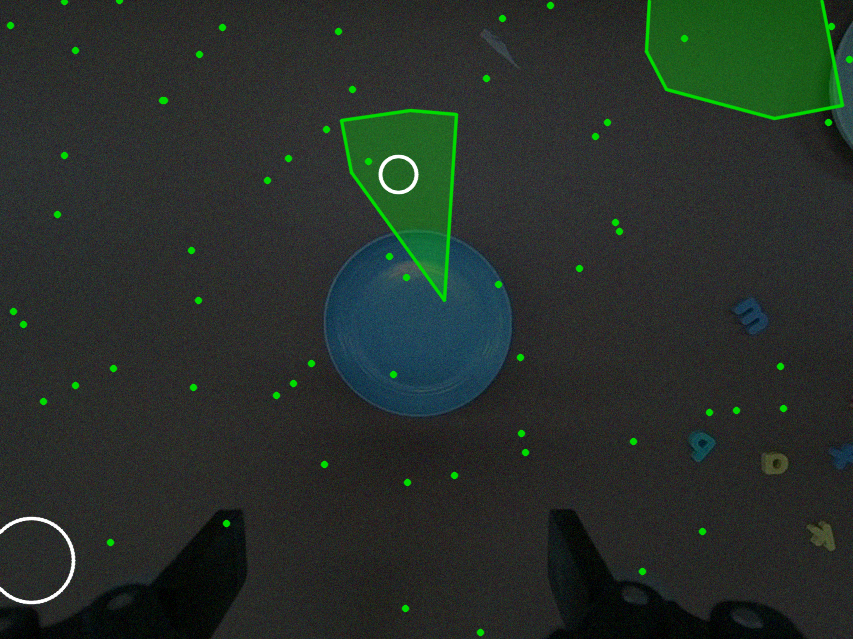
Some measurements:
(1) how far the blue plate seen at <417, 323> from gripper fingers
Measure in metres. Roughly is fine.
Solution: approximately 0.40 metres
